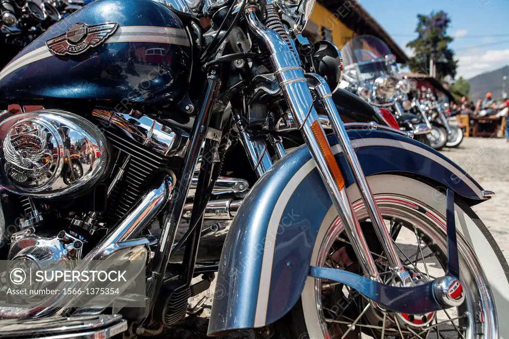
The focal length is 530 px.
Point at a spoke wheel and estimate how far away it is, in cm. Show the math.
Pixel: (416, 260)
Opposite edges: (315, 280), (481, 272)
Span in pixels = √((481 - 315)² + (280 - 272)²) = 166 px
Real span ≈ 32.5 cm
Distance from the camera = focal length · real span / span in pixels = 530 · 32.5 / 166 = 103.8 cm
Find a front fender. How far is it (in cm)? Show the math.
Pixel: (297, 221)
Opposite edges: (208, 329), (418, 142)
Span in pixels = √((418 - 208)² + (329 - 142)²) = 281 px
Real span ≈ 47.0 cm
Distance from the camera = focal length · real span / span in pixels = 530 · 47.0 / 281 = 88.6 cm
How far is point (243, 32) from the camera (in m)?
1.071
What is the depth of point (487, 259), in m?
1.074
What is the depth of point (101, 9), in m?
1.036
